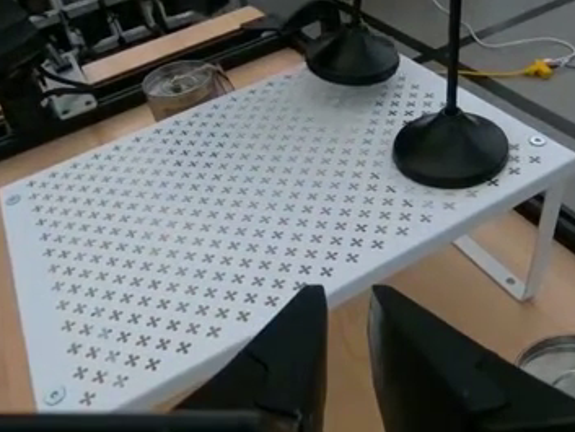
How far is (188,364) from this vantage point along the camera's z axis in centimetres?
24.6

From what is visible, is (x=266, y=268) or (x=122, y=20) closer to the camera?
(x=266, y=268)

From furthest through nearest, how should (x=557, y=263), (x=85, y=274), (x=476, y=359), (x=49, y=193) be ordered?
(x=557, y=263)
(x=49, y=193)
(x=85, y=274)
(x=476, y=359)

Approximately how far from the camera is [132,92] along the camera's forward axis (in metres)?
0.708

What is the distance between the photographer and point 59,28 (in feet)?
6.970

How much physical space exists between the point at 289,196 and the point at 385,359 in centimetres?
23.5

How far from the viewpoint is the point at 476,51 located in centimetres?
230.2

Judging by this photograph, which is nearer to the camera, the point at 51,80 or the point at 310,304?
the point at 310,304

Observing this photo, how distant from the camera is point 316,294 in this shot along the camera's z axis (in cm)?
10.1

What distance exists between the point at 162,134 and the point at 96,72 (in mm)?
465

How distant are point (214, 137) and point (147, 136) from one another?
54mm

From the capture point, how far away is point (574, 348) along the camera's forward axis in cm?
27.5

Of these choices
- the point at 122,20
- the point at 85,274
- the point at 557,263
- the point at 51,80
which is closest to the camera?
the point at 85,274

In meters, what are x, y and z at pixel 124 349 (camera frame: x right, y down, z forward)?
(-0.080, 0.065, 0.258)

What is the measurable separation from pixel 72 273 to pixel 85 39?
2.165 meters

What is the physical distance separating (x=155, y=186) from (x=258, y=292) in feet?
0.398

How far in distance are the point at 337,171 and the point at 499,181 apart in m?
0.095

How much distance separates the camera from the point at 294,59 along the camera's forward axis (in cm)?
72.9

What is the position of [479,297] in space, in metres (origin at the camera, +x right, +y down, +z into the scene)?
(0.149, 0.063, 0.406)

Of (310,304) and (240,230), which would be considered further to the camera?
(240,230)

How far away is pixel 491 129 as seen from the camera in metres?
0.316

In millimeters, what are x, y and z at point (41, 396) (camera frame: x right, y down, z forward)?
(-114, 84, 245)

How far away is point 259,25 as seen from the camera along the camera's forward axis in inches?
30.68
